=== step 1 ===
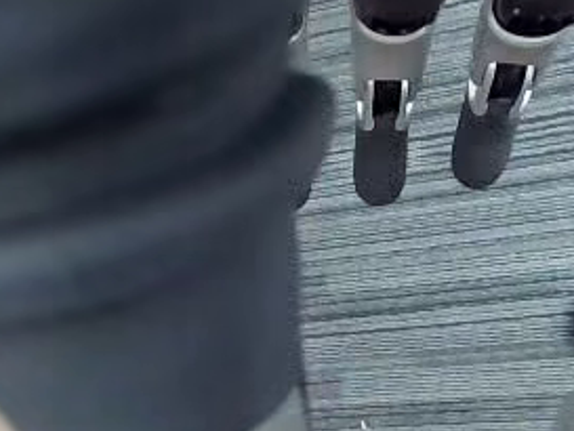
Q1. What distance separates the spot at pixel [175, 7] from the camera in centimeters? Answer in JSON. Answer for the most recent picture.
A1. {"estimate_cm": 5.3}

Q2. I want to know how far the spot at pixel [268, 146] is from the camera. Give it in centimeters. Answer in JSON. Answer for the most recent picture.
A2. {"estimate_cm": 6.3}

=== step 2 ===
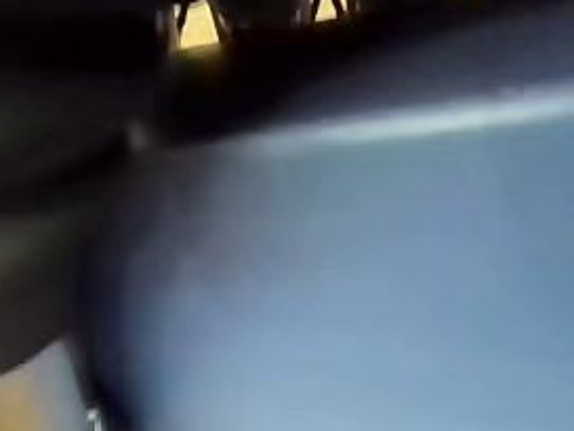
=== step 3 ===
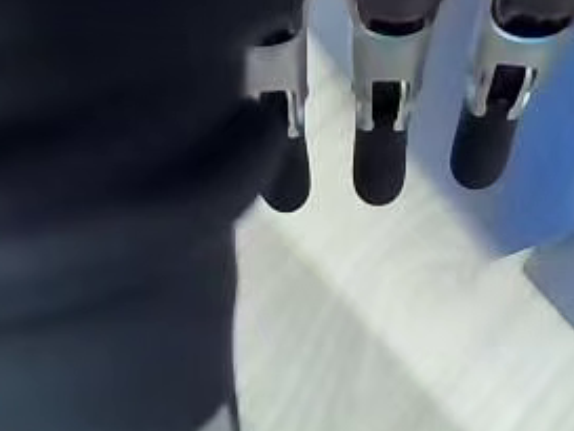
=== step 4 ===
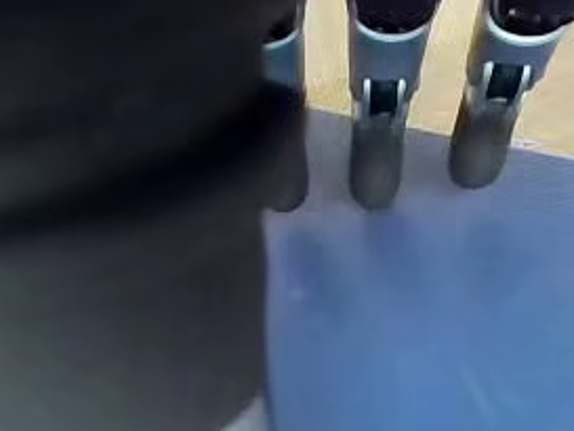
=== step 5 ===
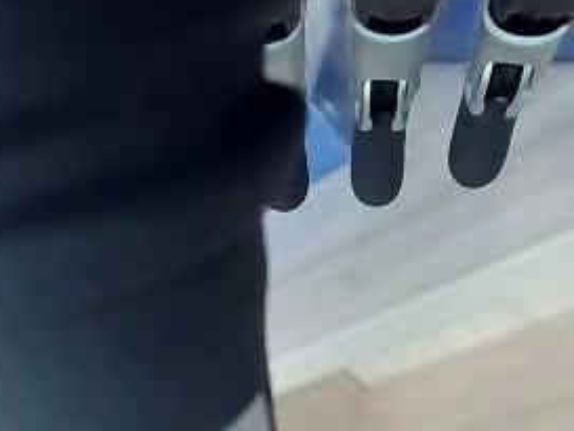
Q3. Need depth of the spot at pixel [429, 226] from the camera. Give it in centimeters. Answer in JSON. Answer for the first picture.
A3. {"estimate_cm": 57.9}

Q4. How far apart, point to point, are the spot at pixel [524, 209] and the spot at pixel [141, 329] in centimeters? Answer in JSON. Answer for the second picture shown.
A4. {"estimate_cm": 4.6}

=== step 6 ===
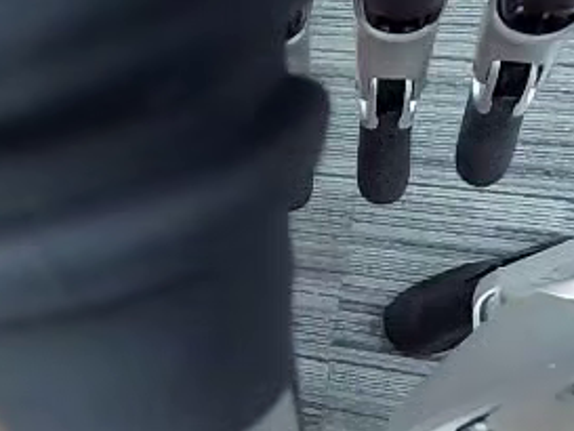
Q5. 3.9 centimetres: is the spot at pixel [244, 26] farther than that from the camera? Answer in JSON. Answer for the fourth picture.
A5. {"estimate": true}

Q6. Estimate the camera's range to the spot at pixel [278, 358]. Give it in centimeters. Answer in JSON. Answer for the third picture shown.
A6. {"estimate_cm": 32.4}

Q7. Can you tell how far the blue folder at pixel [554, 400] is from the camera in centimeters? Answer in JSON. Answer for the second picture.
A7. {"estimate_cm": 5.7}

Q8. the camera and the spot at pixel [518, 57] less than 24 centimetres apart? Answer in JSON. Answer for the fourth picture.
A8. {"estimate": true}

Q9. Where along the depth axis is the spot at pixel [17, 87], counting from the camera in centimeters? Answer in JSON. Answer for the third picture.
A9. {"estimate_cm": 4.3}

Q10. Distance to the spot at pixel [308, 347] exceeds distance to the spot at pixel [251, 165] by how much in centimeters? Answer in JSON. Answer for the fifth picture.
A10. {"estimate_cm": 18.2}

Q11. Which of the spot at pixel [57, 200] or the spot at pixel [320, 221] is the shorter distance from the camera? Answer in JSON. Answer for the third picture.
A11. {"estimate": "spot at pixel [57, 200]"}

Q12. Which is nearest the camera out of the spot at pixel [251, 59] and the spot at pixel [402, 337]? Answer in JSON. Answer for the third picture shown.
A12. {"estimate": "spot at pixel [251, 59]"}

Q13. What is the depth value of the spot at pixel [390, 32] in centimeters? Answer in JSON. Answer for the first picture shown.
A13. {"estimate_cm": 13.8}

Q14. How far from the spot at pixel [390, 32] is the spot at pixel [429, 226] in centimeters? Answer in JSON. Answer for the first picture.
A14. {"estimate_cm": 45.7}

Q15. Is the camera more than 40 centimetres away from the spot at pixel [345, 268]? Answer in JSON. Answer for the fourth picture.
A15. {"estimate": false}

